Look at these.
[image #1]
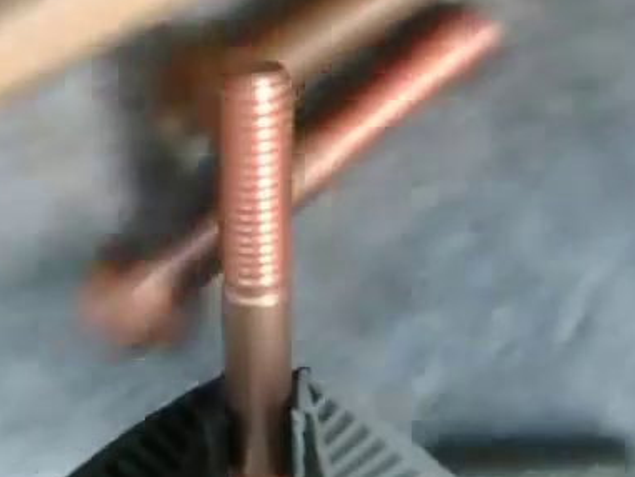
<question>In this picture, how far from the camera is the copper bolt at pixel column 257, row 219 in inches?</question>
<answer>Estimated at 4 inches.</answer>
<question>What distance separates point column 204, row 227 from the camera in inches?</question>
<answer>5 inches.</answer>
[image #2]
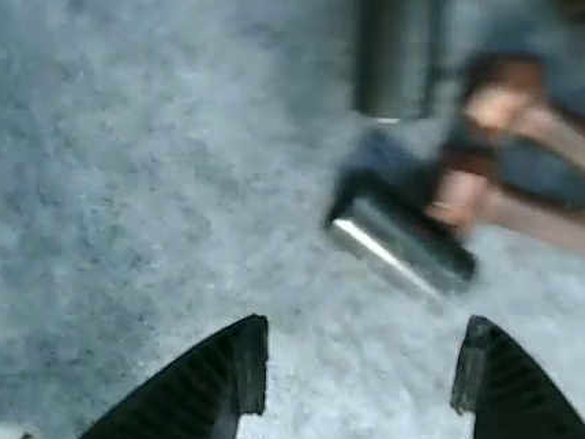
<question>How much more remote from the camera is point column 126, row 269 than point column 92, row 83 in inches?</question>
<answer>Roughly 1 inch.</answer>
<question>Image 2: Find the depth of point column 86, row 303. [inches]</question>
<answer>That's 7 inches.</answer>
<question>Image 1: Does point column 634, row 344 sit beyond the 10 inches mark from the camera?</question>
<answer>no</answer>
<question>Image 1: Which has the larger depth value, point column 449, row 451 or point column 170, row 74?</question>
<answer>My answer is point column 449, row 451.</answer>
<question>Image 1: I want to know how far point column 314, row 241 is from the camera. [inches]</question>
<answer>Estimated at 5 inches.</answer>
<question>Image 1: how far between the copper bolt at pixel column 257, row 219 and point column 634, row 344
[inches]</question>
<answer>About 3 inches apart.</answer>
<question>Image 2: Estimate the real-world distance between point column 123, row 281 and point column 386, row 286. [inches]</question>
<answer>Straight line: 3 inches.</answer>
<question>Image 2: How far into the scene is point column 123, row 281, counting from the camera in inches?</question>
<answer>Roughly 7 inches.</answer>
